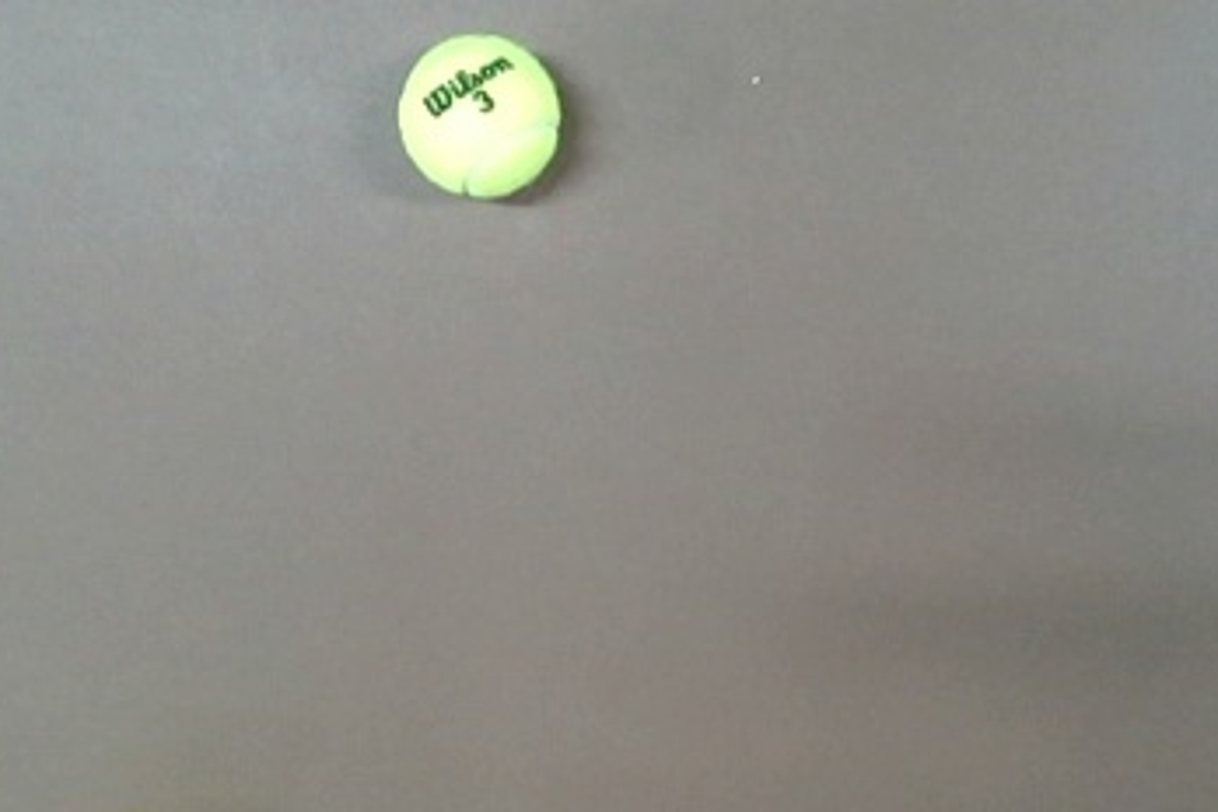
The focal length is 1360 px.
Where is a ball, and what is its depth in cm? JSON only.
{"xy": [477, 106], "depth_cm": 56.3}
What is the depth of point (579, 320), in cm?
63.4
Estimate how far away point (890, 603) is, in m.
0.654
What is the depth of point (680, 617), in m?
0.658
